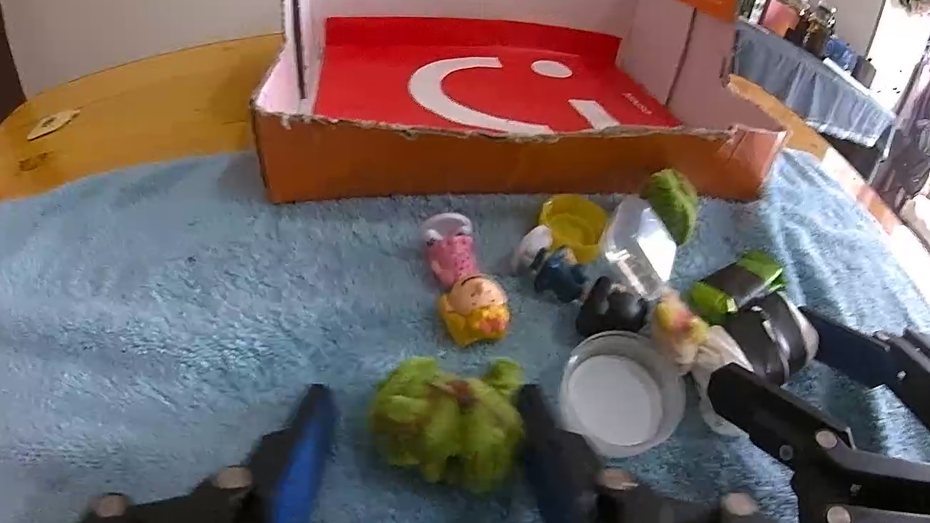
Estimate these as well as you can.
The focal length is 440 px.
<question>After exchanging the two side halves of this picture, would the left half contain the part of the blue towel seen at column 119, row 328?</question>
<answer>No.</answer>
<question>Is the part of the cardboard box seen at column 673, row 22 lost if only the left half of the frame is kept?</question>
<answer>Yes.</answer>
